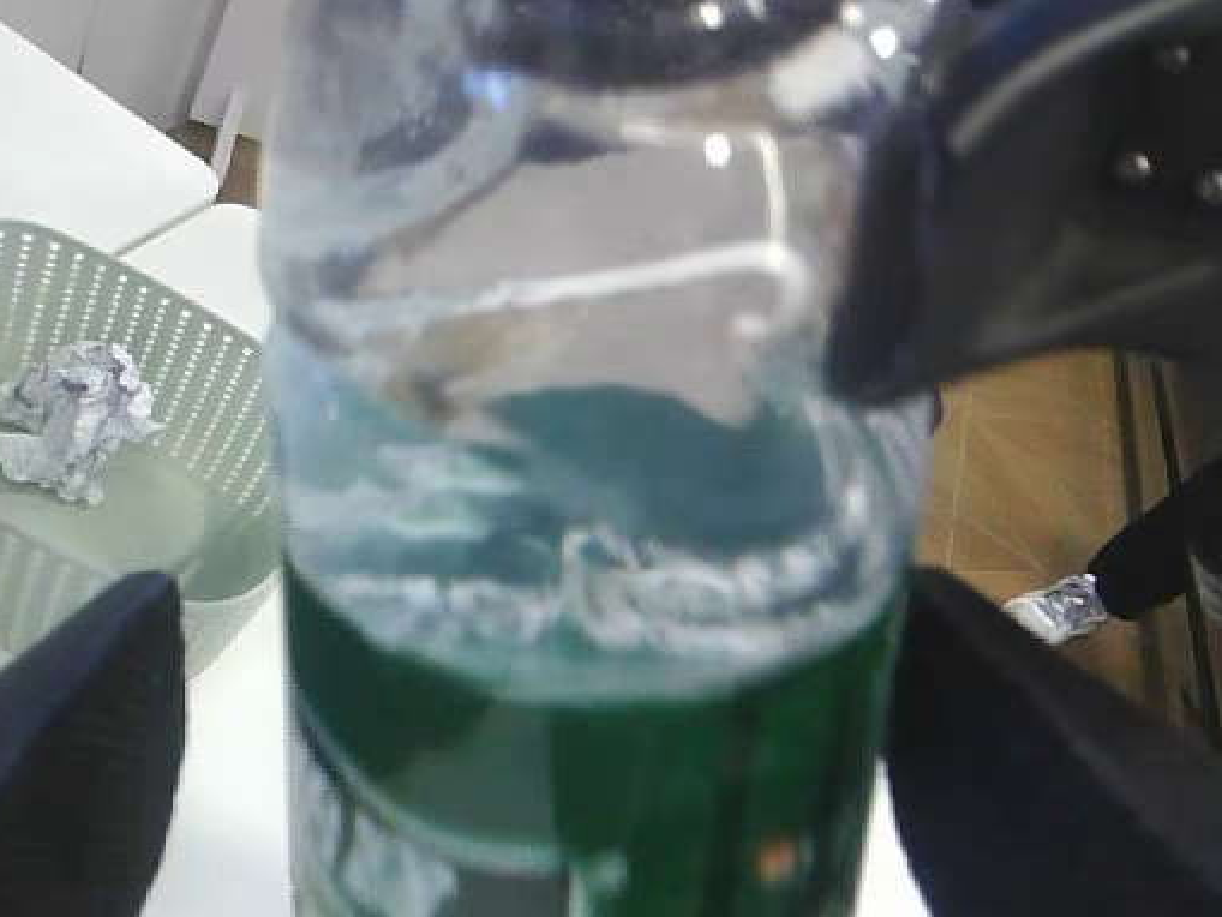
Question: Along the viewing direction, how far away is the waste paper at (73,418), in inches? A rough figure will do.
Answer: 21 in

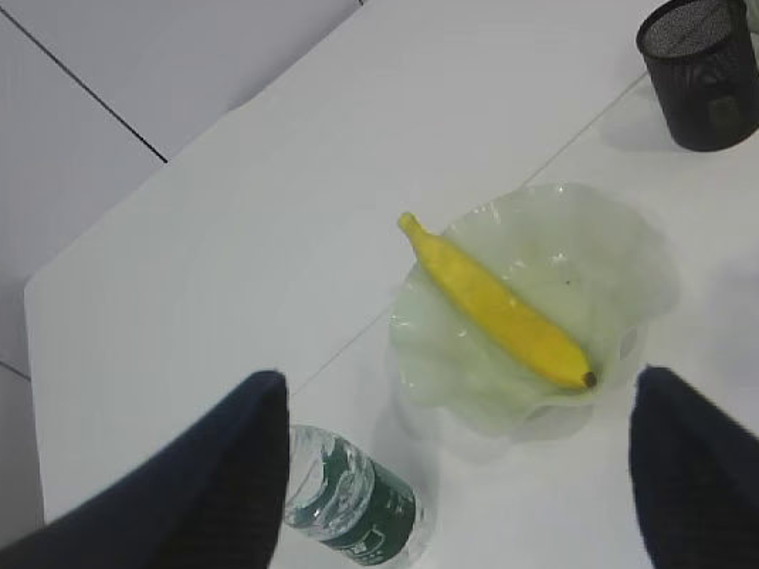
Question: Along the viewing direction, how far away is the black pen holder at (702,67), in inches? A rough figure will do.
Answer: 21 in

